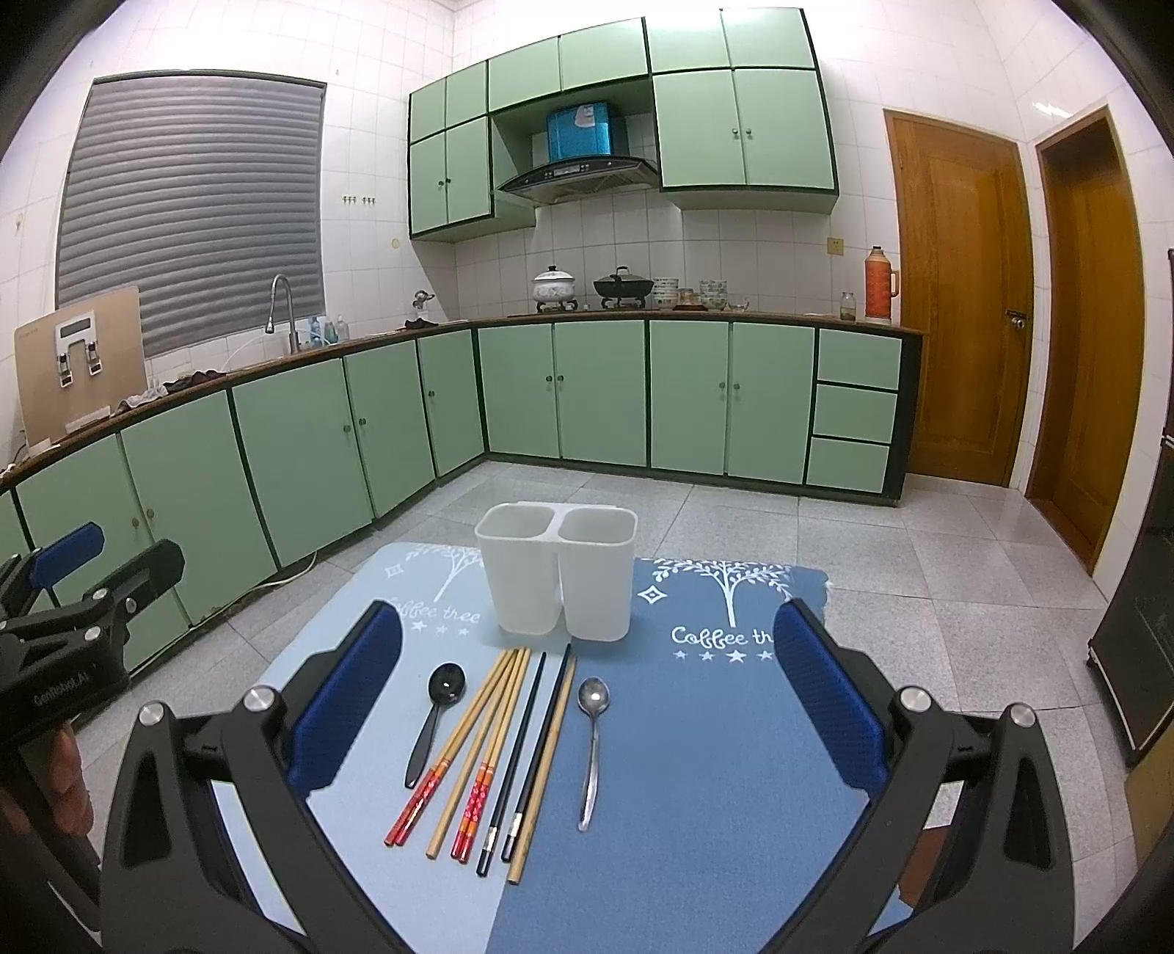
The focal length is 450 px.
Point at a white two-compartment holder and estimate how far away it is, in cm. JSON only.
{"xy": [532, 544], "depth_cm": 40.7}
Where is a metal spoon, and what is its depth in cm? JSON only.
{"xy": [593, 690], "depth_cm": 37.3}
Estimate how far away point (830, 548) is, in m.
1.465
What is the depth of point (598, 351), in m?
2.025
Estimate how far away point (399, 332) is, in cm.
183.9
